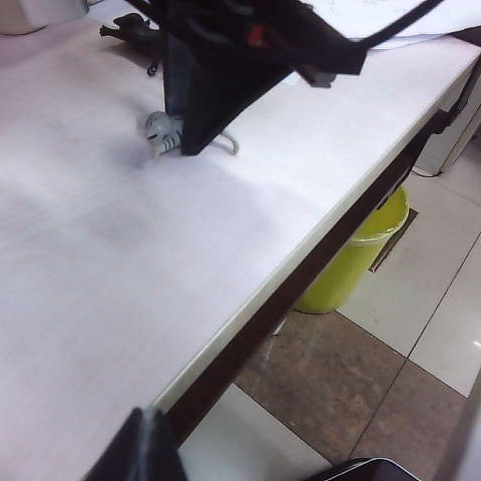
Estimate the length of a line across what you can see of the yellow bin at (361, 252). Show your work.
Real size ~ 32.7 cm
Edges: (310, 313), (408, 198)
Size in pixels = sqrt((408 - 310)**2 + (313 - 198)**2) = 151 px
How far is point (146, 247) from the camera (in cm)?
21.4
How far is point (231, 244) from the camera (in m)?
0.22
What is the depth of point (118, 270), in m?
0.20
